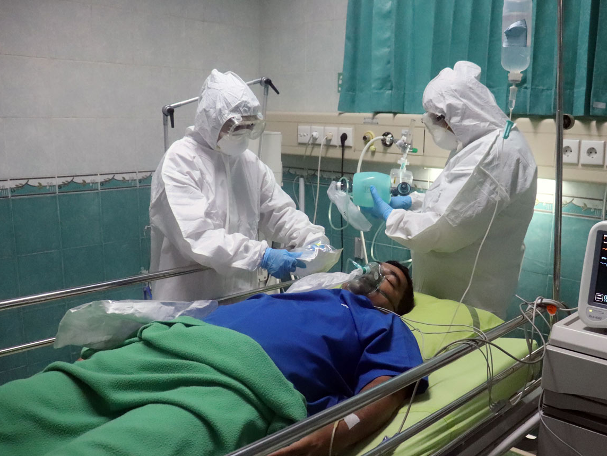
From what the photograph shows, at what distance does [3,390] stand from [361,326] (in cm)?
100

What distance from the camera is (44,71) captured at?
300cm

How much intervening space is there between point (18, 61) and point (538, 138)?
2.55 metres

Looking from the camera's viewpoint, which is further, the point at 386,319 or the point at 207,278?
the point at 207,278

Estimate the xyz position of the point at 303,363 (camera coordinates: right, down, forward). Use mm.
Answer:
(-1, 383, 1633)

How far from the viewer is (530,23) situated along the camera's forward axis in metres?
2.01

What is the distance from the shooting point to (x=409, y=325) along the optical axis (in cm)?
213

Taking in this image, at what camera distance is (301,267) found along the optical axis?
91.5 inches

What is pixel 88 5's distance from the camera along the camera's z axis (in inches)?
123

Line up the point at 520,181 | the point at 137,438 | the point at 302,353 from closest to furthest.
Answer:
the point at 137,438 < the point at 302,353 < the point at 520,181

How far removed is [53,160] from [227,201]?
1216mm

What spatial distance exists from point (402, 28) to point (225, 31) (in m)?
1.28

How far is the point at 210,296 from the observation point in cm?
244

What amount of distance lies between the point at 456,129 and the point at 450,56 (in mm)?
735

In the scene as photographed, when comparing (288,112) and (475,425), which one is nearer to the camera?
(475,425)

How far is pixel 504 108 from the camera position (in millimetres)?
2726

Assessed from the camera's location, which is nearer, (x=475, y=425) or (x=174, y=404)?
(x=174, y=404)

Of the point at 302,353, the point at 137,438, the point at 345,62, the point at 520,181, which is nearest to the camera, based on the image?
the point at 137,438

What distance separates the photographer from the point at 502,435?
1.73 m

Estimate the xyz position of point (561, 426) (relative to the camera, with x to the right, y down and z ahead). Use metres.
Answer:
(0.68, 0.52, 1.51)

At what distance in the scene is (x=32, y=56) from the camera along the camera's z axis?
295 centimetres

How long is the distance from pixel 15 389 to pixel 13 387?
0.01 metres

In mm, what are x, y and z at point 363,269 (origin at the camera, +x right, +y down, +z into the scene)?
(224, 155, 2137)
